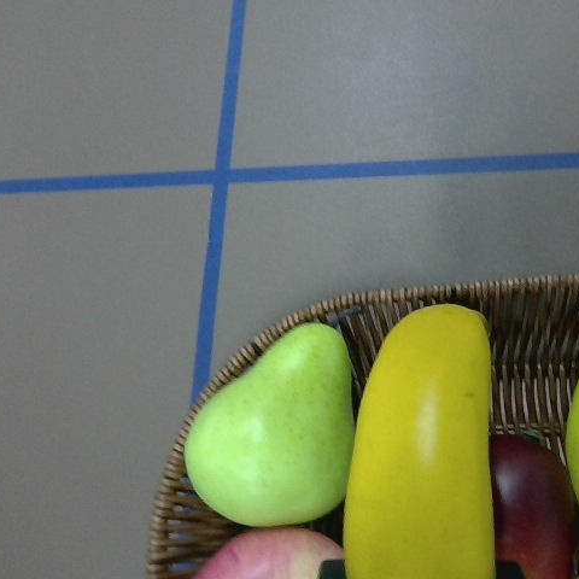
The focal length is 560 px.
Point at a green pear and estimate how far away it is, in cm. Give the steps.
Pixel: (268, 449)
Edges: (264, 353), (274, 525)
Size in the image = √((274 - 264)² + (525 - 353)²) = 172 px
True size ≈ 7.4 cm
Distance from the camera = focal length × true size / size in the image = 560 × 7.4 / 172 = 24.1 cm
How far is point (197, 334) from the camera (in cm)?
32.9
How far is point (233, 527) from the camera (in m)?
0.272
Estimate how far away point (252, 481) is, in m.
0.224
